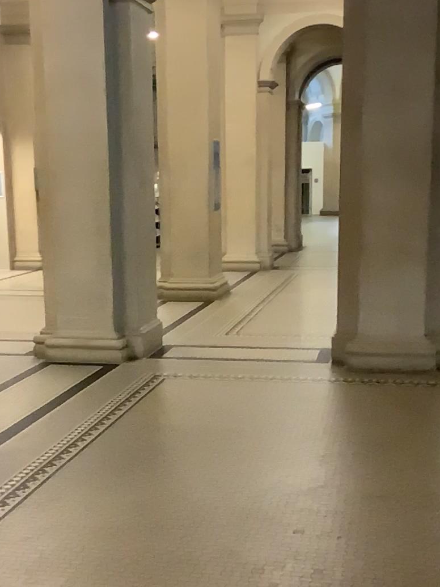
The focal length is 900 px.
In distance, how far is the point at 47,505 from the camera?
4.21 m

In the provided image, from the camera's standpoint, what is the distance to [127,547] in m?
3.75

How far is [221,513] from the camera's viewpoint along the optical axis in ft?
13.5

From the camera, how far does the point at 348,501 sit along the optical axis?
14.0ft

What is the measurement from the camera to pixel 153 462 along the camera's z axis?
480 cm
